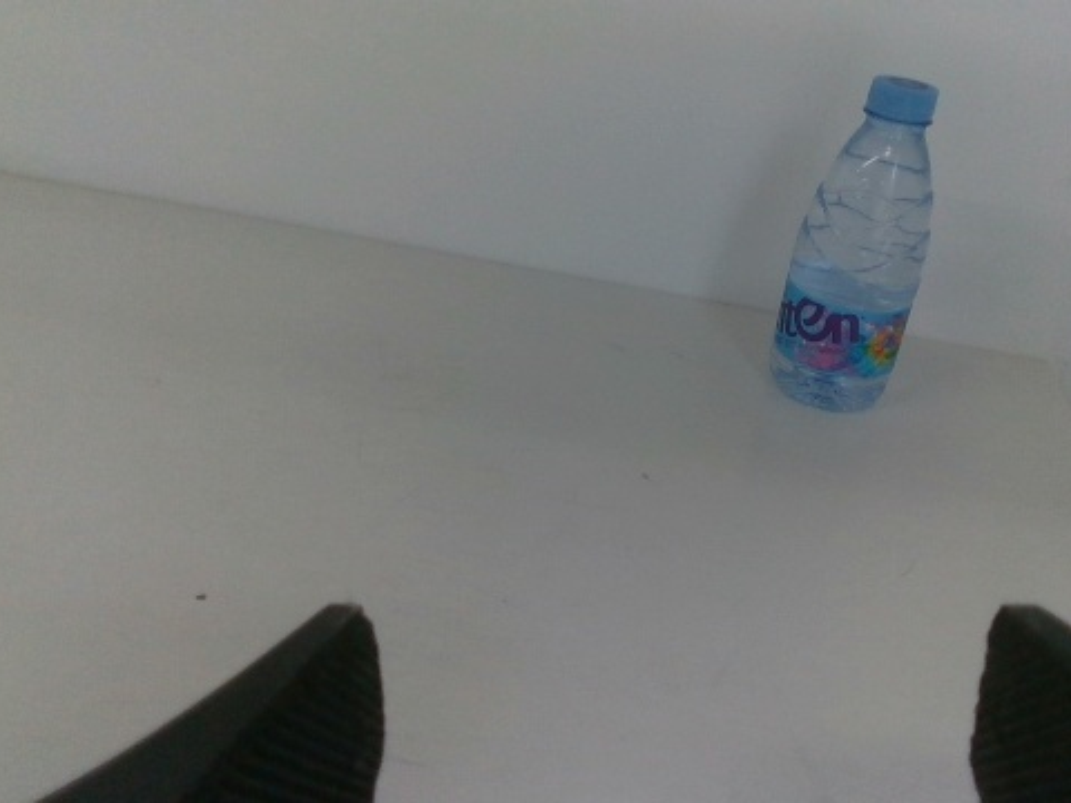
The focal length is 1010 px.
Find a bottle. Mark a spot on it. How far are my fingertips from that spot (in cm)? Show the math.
Where the fingertips would meet: at (688, 670), depth ~ 11.9 cm
Bottle: at (860, 253), depth ~ 49.8 cm
Ahead = object depth - fingertip depth = 49.8 - 11.9 = 37.9 cm
Right of the fingertips ~ 10.5 cm
Down from the fingertips ~ -10.5 cm
Straight-line distance = sqrt(ahead**2 + right**2 + down**2) = sqrt(37.9**2 + 10.5**2 + (-10.5)**2) = 40.7 cm
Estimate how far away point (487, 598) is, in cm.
37.4
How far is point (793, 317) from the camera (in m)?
0.53
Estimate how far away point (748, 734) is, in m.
0.33
